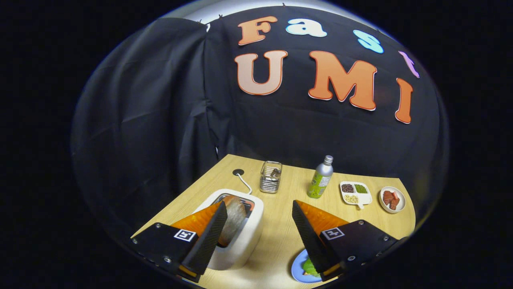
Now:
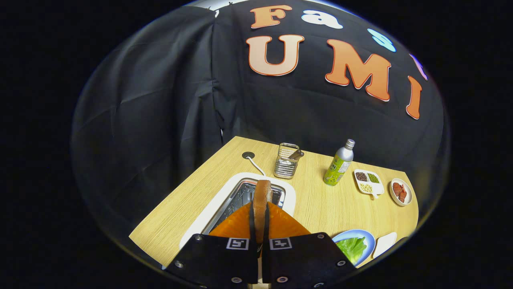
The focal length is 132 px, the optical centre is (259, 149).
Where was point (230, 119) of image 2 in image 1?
[224, 137]
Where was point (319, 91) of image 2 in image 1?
[303, 108]
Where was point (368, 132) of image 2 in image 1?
[356, 143]
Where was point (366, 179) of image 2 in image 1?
[352, 190]
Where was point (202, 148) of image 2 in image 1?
[199, 165]
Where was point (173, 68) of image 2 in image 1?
[168, 90]
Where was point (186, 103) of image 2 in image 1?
[182, 123]
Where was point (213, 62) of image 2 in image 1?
[205, 82]
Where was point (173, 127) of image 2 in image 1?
[171, 145]
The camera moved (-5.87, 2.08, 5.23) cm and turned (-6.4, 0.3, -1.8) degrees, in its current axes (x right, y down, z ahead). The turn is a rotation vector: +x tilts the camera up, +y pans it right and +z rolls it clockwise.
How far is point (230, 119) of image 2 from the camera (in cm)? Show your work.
Match in image 1: (224, 137)
Lens distortion: too large to triangulate
Depth: about 89.2 cm
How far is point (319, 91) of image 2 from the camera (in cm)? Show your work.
Match in image 1: (303, 108)
Lens distortion: too large to triangulate
Depth: about 53.4 cm
